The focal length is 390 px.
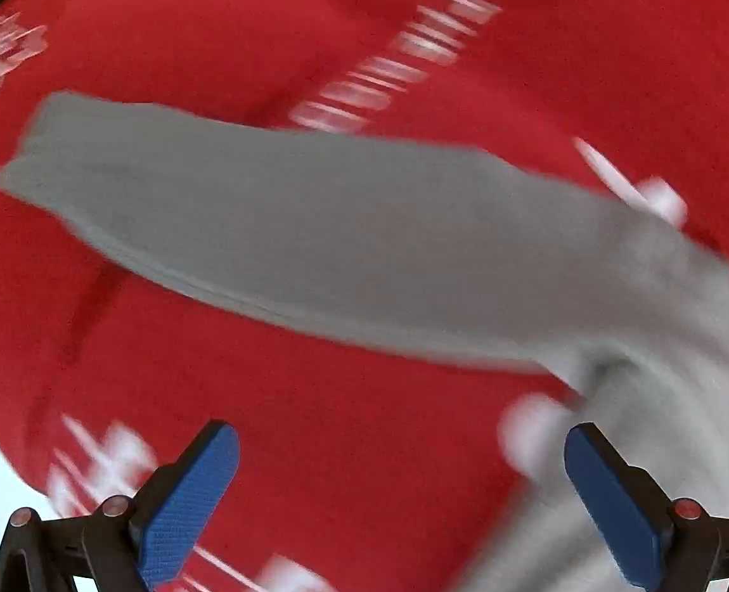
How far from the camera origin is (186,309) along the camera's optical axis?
0.152 metres

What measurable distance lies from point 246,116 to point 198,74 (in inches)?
2.16

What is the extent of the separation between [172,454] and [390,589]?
0.354 feet

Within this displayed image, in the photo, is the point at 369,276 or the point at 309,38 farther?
the point at 309,38

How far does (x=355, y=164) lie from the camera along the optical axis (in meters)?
0.181

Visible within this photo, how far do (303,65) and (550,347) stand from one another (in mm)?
212

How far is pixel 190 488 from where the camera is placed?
0.259 ft

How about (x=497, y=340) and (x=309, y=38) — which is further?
(x=309, y=38)

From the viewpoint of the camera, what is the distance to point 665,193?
0.234 metres

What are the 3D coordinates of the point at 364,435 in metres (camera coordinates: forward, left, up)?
(0.147, 0.001, -0.055)

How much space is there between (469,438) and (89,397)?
0.551ft

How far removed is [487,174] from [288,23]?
17.7 cm

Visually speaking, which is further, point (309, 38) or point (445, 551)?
point (309, 38)

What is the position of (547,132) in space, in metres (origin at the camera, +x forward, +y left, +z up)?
(0.223, -0.120, 0.111)

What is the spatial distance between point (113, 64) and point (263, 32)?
0.346 ft

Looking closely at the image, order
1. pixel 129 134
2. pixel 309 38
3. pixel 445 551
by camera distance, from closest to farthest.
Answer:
pixel 445 551, pixel 129 134, pixel 309 38

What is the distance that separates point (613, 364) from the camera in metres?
0.166

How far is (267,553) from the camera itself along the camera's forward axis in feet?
0.426

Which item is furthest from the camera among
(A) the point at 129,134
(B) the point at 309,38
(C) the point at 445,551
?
(B) the point at 309,38

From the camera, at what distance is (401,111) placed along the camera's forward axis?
0.203m

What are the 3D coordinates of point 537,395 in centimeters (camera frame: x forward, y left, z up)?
(16.2, -7.9, -4.6)

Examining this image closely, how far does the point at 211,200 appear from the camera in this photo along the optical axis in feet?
0.546

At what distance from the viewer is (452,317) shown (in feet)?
0.532
